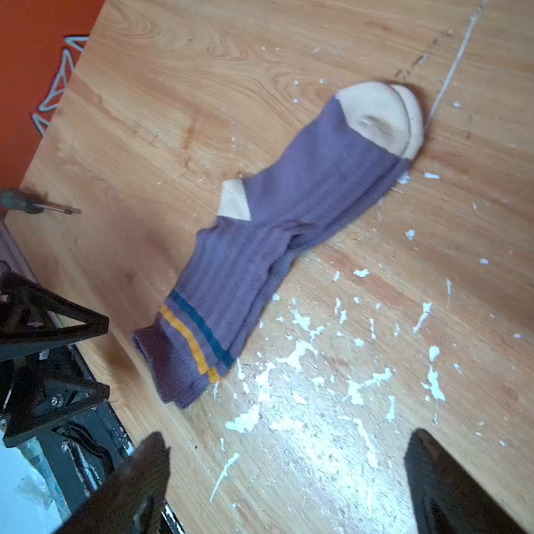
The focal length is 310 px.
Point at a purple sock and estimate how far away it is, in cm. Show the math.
Location: (275, 207)
Edge pixels: (150, 365), (389, 87)
Size in pixels = sqrt((389 - 150)**2 + (365 - 87)**2) = 367 px
Actual size ~ 30.5 cm
Depth = focal length * actual size / size in pixels = 310 * 30.5 / 367 = 25.8 cm
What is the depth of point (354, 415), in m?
0.230
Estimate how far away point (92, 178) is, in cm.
43.7
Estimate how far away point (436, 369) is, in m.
0.210
